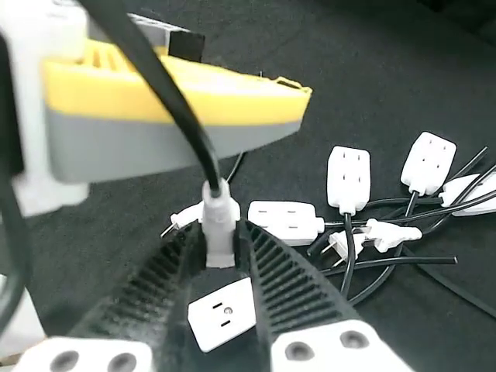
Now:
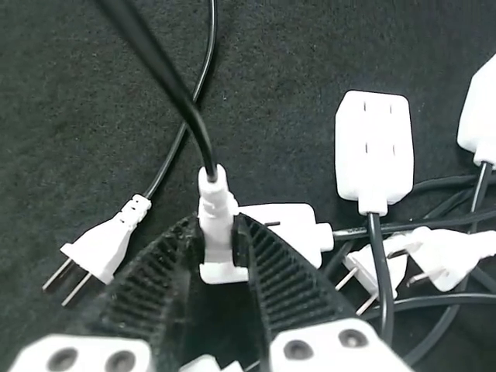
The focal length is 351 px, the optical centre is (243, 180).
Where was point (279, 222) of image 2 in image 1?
[295, 211]
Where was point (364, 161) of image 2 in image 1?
[342, 185]
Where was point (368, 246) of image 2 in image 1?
[343, 231]
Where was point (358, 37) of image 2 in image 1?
[344, 117]
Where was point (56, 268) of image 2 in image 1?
[162, 228]
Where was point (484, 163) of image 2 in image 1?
[414, 191]
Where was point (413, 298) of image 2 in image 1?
[367, 261]
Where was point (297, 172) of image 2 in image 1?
[303, 189]
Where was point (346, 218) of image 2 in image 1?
[333, 214]
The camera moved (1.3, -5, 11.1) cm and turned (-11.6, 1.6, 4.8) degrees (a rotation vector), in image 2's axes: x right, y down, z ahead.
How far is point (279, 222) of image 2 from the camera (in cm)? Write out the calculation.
In image 1: (295, 211)
Lens distortion: small
With the camera's turn undone = (295, 211) rotated by (11.6, -1.6, -4.8) degrees = (285, 136)
Disparity in y = 136 - 222 = -86 px
Pixels from centre = 136 - 180 = -44 px
Depth = (focal length * move down - pixels from centre * move ahead) / disparity = (351 * (-5) - (-44) * 11.1) / (-86) = (-1755 - (-488.4)) / (-86) = -1266.6 / (-86) = 14.7 cm
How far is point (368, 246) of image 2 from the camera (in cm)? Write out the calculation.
In image 1: (343, 231)
Lens distortion: small
With the camera's turn undone = (343, 231) rotated by (11.6, -1.6, -4.8) degrees = (333, 152)
Disparity in y = 152 - 246 = -94 px
Pixels from centre = 152 - 180 = -28 px
Depth = (focal length * move down - pixels from centre * move ahead) / disparity = (351 * (-5) - (-28) * 11.1) / (-94) = (-1755 - (-310.8)) / (-94) = -1444.2 / (-94) = 15.4 cm
